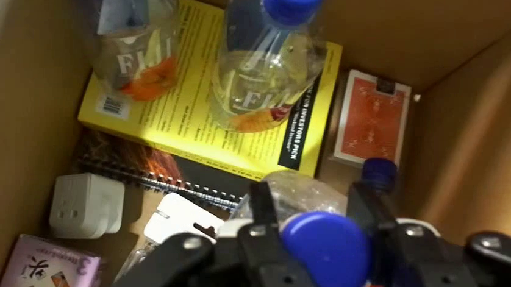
[request] If you traced a finger across the picture starting from its left side, would it hit the bottle at column 271, row 49 after the white adapter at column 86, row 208?
[reply] yes
[request] Pushing a blind up over this picture from the bottom, which disappears first: the yellow book or the bottle at column 271, row 49?
[reply] the yellow book
[request] One person says the yellow book is left of the white adapter in the camera view; another says right. Which word did the mistaken person use: left or right?
[reply] left
[request] So that the arms' paths don't cross, which object should the right-hand arm in the image handle, the bottle at column 271, row 49 or the yellow book?
[reply] the bottle
[request] Switching sharp focus from the bottle at column 271, row 49 to the yellow book, should the focus distance move nearer or farther?
[reply] farther
